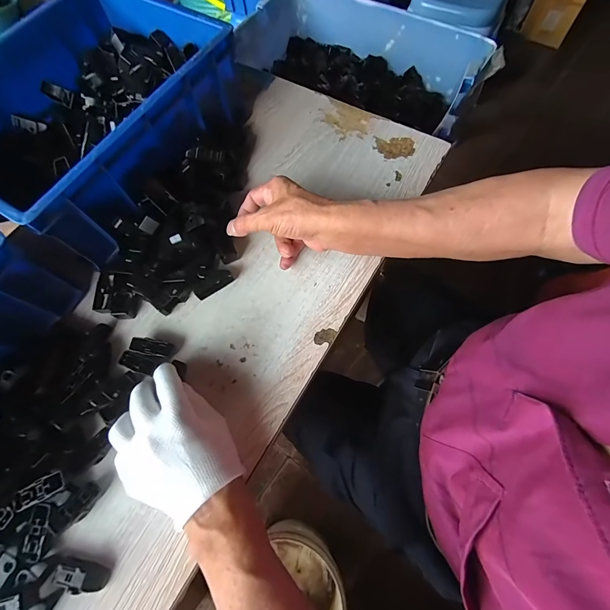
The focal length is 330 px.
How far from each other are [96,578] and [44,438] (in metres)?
0.137

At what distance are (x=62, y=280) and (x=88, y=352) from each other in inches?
3.60

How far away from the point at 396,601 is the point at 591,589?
0.981 meters

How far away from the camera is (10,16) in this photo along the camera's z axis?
37.83 inches

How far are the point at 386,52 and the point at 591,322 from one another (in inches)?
30.80

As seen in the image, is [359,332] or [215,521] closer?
[215,521]

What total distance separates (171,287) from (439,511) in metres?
0.368

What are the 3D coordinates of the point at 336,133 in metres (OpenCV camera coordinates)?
(0.048, -0.261, 0.493)

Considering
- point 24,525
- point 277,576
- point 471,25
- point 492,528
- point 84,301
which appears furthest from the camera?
point 471,25

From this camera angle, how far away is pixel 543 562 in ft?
0.637

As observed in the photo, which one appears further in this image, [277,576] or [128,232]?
[128,232]

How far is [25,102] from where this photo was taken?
45.5 centimetres

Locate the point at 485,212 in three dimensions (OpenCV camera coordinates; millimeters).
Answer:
(174, -90, 314)

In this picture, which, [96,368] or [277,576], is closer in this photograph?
[277,576]

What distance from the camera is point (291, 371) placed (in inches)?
14.88

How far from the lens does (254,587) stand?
275 mm

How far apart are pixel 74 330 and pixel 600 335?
0.521m

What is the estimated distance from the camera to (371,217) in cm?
33.5

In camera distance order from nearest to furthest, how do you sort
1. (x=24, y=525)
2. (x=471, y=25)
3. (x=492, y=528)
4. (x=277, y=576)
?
(x=492, y=528)
(x=277, y=576)
(x=24, y=525)
(x=471, y=25)

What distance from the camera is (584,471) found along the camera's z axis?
179mm

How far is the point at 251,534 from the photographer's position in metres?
0.298

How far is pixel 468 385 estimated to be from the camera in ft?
1.058

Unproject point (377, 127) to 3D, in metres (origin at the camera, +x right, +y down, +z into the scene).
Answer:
(0.110, -0.273, 0.497)
